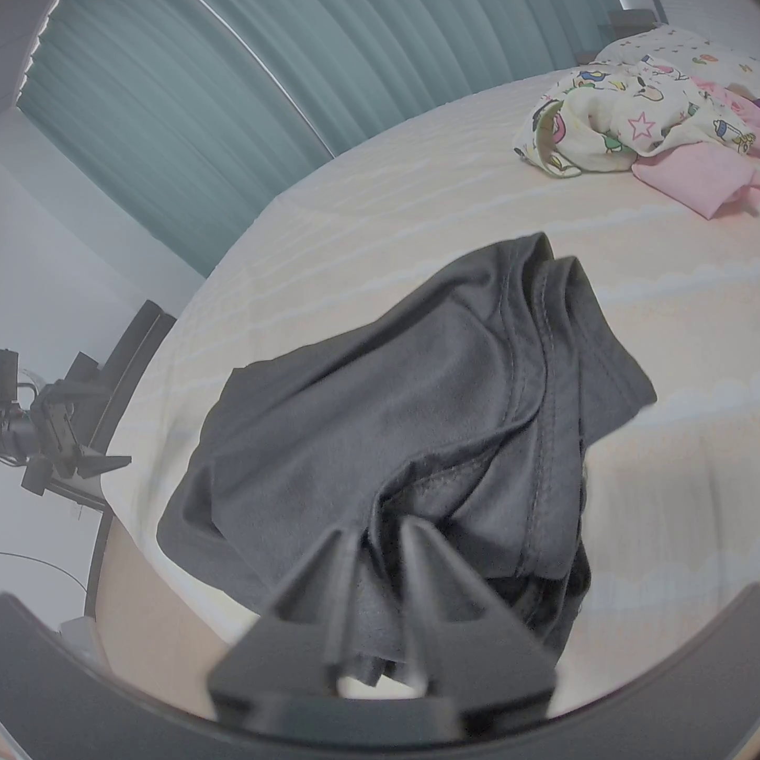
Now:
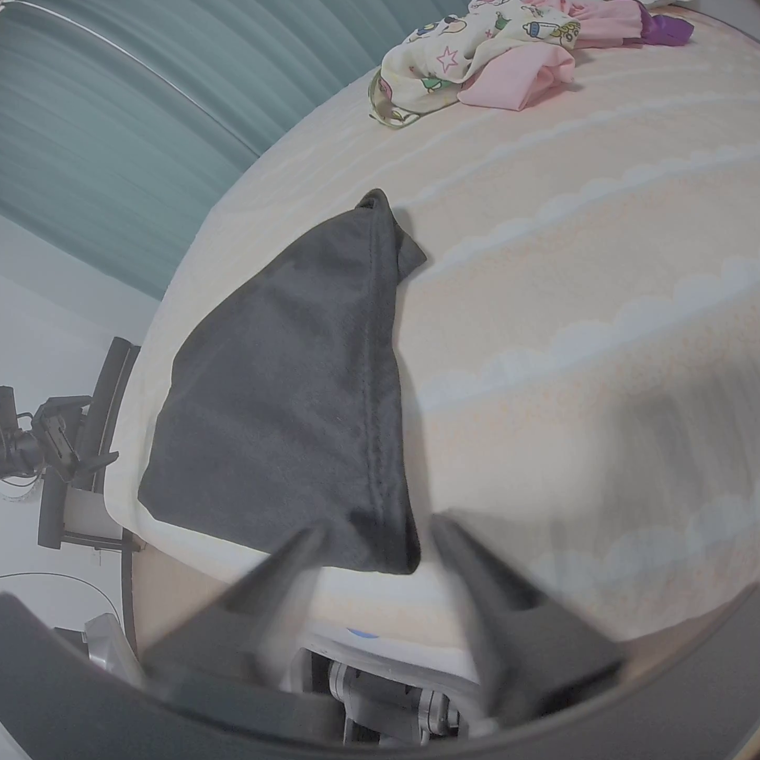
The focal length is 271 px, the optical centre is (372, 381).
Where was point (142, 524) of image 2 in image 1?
[144, 541]
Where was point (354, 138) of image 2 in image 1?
[487, 168]
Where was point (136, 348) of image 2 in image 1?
[169, 319]
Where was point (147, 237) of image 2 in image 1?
[204, 210]
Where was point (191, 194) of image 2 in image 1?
[258, 178]
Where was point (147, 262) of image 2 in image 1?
[198, 234]
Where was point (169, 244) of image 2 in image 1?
[225, 221]
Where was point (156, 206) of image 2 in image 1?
[220, 181]
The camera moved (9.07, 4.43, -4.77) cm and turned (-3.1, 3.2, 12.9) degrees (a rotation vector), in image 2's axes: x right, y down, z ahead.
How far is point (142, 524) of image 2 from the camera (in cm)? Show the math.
Same point in image 1: (144, 541)
Lens distortion: too large to triangulate
Estimated depth: about 30.1 cm
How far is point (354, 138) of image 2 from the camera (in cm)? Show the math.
Same point in image 1: (487, 168)
Lens distortion: too large to triangulate
Estimated depth: about 30.9 cm
